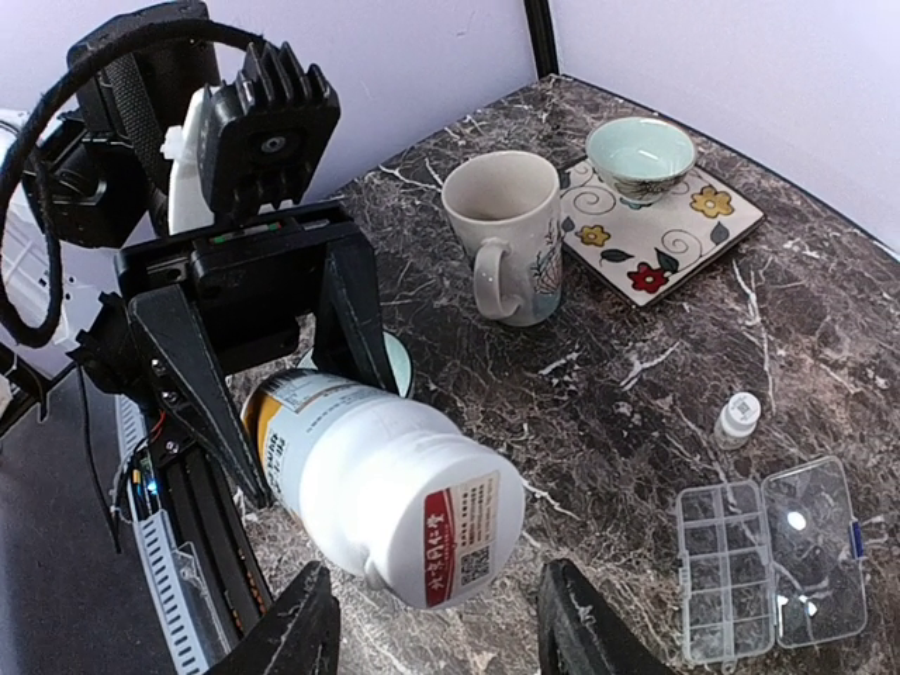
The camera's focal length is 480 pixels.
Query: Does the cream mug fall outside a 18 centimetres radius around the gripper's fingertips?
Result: Yes
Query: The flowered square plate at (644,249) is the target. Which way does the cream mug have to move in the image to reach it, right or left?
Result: Right
